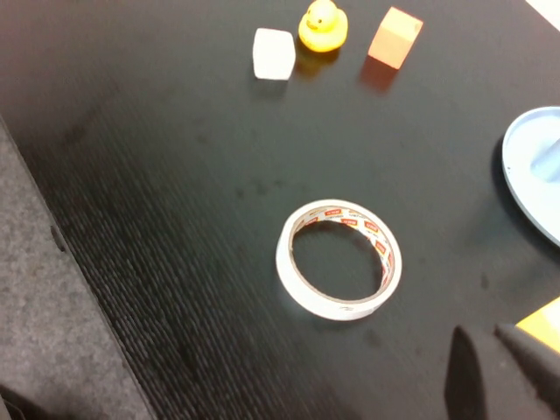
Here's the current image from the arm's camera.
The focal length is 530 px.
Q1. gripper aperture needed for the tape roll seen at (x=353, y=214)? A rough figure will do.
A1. I'd say 8 centimeters.

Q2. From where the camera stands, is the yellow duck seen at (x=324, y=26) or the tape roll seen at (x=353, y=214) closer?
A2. The tape roll is closer.

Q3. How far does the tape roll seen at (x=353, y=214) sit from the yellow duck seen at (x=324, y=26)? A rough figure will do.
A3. Just about 18 centimeters.

